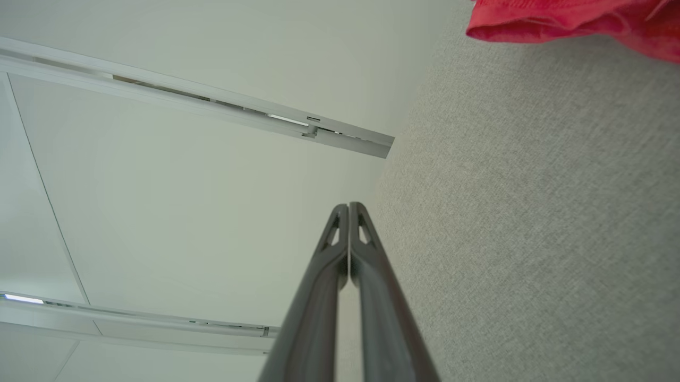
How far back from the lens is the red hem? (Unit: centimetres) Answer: 11.6 centimetres
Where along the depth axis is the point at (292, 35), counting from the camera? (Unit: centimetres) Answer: 60.4 centimetres
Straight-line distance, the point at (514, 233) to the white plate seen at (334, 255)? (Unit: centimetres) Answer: white plate not visible
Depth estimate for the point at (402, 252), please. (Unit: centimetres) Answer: 29.6 centimetres
